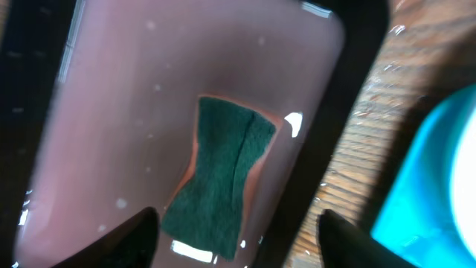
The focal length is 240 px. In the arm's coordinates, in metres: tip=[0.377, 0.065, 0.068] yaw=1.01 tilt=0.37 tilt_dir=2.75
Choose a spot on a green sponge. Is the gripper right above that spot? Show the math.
Green sponge: pixel (235, 132)
Where the gripper would land: (241, 186)
Offset right in the image ≈ -0.004 m
Offset up in the image ≈ 0.031 m
Image right, in the arm's axes = (cos(yaw), sin(yaw)) = (cos(1.01), sin(1.01)) = (0.532, 0.847)
Image up, in the arm's axes = (-sin(yaw), cos(yaw)) = (-0.847, 0.532)
Move = offset right * image right + offset up * image up = -0.004 * (0.532, 0.847) + 0.031 * (-0.847, 0.532) = (-0.028, 0.013) m
Goal = tip + move = (0.377, 0.065) + (-0.028, 0.013) = (0.349, 0.078) m
Length of the move = sqrt((-0.028)^2 + 0.013^2) = 0.031 m
Lined up (within 0.02 m)? 0.031 >= 0.02, so no
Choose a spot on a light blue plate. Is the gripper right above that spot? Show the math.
Light blue plate: pixel (415, 230)
Where the gripper would land: (241, 186)
Offset right in the image ≈ 0.117 m
Offset up in the image ≈ -0.036 m
Image right, in the arm's axes = (cos(yaw), sin(yaw)) = (cos(1.01), sin(1.01)) = (0.532, 0.847)
Image up, in the arm's axes = (-sin(yaw), cos(yaw)) = (-0.847, 0.532)
Move = offset right * image right + offset up * image up = 0.117 * (0.532, 0.847) + (-0.036) * (-0.847, 0.532) = (0.093, 0.080) m
Goal = tip + move = (0.377, 0.065) + (0.093, 0.080) = (0.470, 0.145) m
Length of the move = sqrt(0.093^2 + 0.080^2) = 0.123 m
Lined up (within 0.02 m)? 0.123 >= 0.02, so no
